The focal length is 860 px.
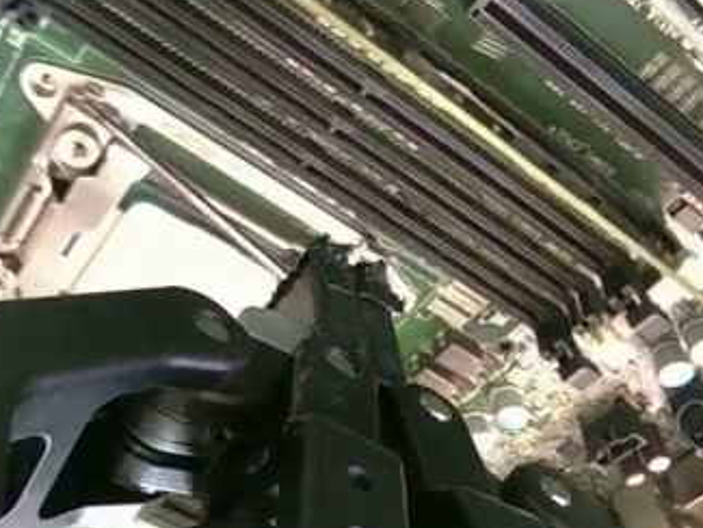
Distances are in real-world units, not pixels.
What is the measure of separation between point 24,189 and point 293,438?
11.8cm

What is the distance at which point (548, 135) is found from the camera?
0.607ft

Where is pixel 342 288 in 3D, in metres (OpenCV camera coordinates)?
(-0.002, 0.004, 0.146)

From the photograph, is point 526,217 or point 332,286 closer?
point 332,286

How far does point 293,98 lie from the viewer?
17.7cm

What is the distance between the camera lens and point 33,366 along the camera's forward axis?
85 mm

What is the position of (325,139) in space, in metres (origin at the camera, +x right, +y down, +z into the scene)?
(-0.006, -0.025, 0.180)

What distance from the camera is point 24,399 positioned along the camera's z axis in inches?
3.19

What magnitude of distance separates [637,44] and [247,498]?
4.78 inches

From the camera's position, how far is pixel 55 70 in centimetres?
17.3

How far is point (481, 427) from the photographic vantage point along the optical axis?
22.7 centimetres

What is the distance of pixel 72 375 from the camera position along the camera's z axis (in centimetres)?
8.7

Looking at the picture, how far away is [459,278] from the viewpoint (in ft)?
0.658

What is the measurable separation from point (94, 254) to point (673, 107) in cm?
12.6

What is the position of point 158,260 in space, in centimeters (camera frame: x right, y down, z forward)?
(-4.4, -0.1, 19.4)

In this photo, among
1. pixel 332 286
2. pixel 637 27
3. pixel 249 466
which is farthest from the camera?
pixel 637 27

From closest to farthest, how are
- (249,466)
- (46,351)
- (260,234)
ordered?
1. (46,351)
2. (249,466)
3. (260,234)

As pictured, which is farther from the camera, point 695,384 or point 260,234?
point 695,384

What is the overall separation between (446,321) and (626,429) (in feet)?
0.188

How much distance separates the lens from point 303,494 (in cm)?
8.3

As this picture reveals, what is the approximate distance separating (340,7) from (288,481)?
0.348ft

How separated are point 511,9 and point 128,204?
8.8 centimetres

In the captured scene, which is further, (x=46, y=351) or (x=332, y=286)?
(x=332, y=286)
